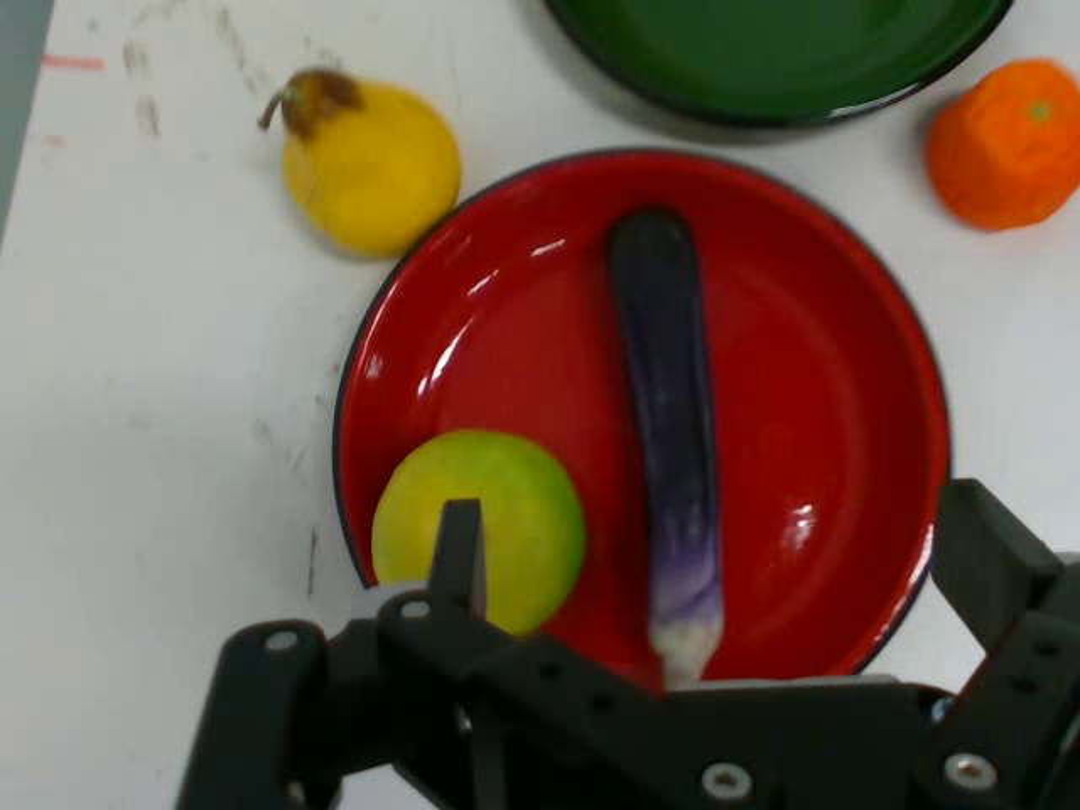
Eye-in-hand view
Suppose the yellow-green fruit @ column 368, row 161 gets bumped leftward in the photo. Does that move it toward the centre?
no

If the arm reached for the image centre instead of the yellow-green fruit @ column 368, row 161, which way would it be off from the yellow-green fruit @ column 368, row 161, left or right?
right

